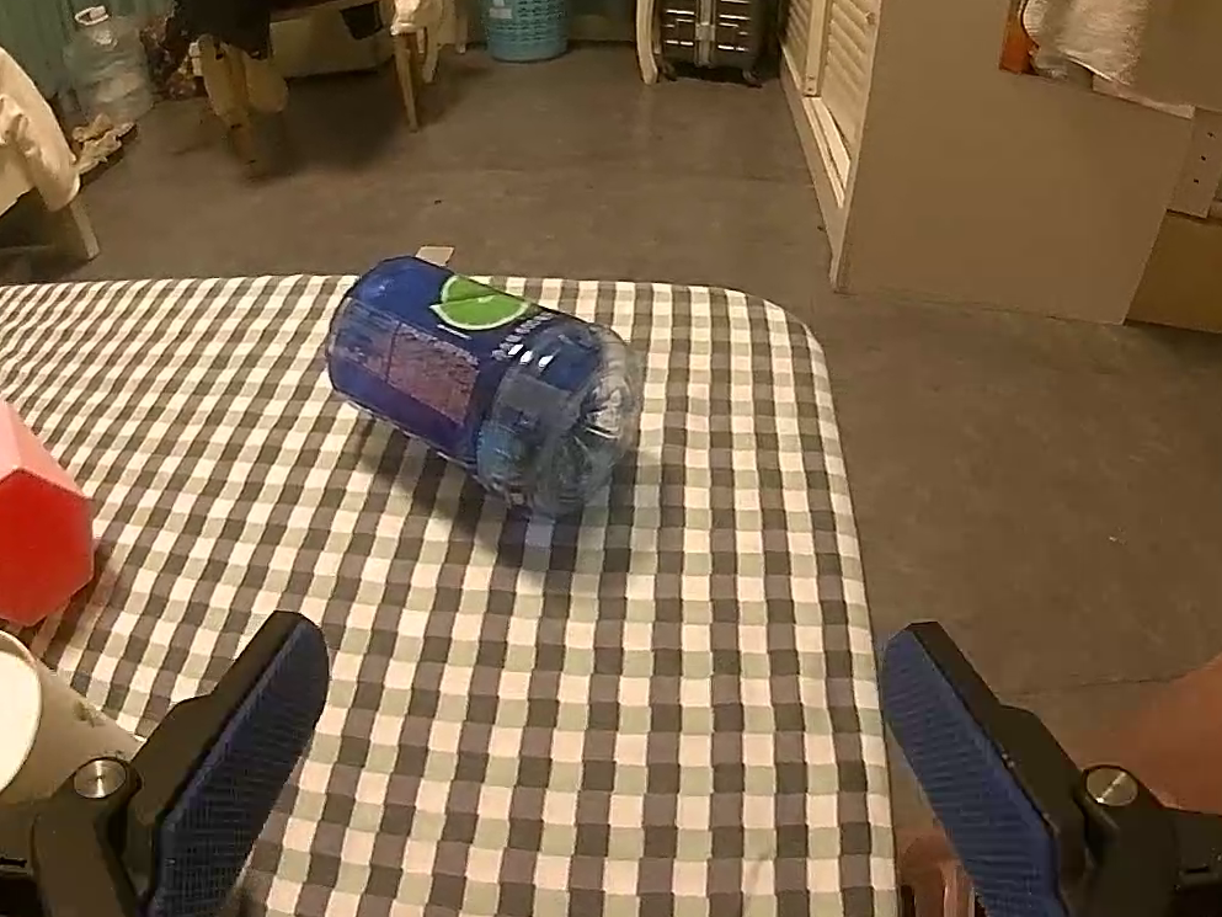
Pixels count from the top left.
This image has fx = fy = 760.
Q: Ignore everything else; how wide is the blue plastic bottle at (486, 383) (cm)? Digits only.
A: 6.2
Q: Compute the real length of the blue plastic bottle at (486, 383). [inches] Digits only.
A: 4.9
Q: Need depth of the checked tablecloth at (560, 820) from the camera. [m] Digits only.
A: 0.194
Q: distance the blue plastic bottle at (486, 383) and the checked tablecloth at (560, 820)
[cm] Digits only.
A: 13.8
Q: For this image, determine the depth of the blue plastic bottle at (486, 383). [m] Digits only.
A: 0.244
